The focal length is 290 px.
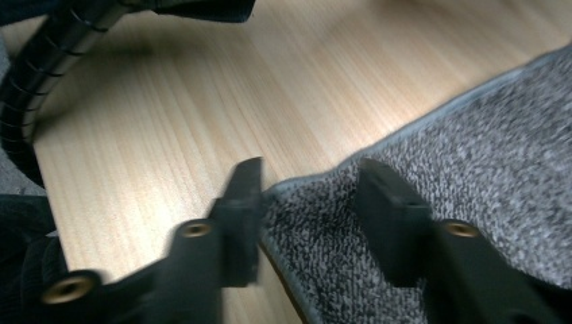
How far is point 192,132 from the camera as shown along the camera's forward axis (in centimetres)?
12.9

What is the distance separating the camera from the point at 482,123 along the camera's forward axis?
13.9 centimetres

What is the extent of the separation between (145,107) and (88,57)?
1.69 inches

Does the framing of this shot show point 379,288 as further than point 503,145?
No

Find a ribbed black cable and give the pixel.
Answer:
(42, 74)

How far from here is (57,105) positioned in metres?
0.131

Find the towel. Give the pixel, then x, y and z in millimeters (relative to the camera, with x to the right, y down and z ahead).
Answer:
(487, 135), at (95, -12, 136)

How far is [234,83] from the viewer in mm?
140

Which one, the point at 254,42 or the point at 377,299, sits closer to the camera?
the point at 377,299

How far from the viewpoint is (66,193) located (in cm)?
11.7

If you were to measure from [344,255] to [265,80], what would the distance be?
0.087 m

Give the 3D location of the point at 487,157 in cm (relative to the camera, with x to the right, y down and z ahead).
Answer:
(9.2, -0.2, 13.2)

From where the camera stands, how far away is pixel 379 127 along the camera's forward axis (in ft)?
0.443

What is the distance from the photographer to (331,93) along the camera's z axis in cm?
14.0

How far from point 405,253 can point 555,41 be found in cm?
17.2

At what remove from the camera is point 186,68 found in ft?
0.464

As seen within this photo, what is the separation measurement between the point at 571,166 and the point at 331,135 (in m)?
0.110

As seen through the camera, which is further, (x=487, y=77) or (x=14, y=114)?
(x=487, y=77)

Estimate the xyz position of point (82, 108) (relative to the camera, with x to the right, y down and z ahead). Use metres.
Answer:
(-0.091, -0.024, 0.131)
